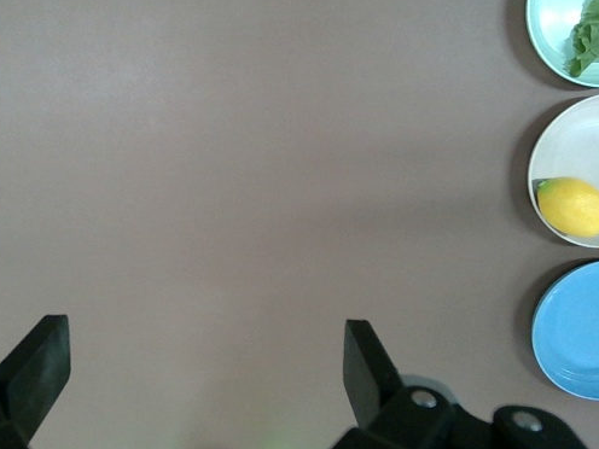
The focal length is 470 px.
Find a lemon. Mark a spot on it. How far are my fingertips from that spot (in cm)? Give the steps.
Where the fingertips would meet: at (207, 342), depth ≈ 16.4 cm
Lemon: at (573, 205), depth ≈ 54.0 cm
Forward = object depth - fingertip depth = 54.0 - 16.4 = 37.6 cm
Right of the fingertips ≈ 40.2 cm
Down from the fingertips ≈ -1.6 cm
Total distance = √(forward² + right² + down²) = √(37.6² + 40.2² + (-1.6)²) = 55.1 cm
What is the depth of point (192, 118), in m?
0.610
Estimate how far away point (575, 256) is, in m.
0.616
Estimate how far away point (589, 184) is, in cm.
56.5
